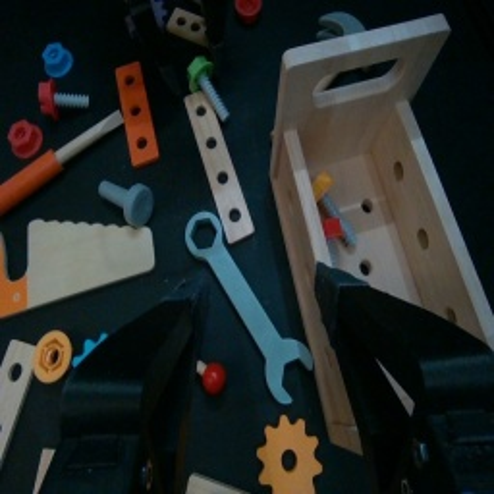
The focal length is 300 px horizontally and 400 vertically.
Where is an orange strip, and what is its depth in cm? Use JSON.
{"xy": [141, 137], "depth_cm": 31.3}
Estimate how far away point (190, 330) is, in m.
0.111
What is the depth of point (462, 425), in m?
0.068
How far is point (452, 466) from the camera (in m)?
0.062
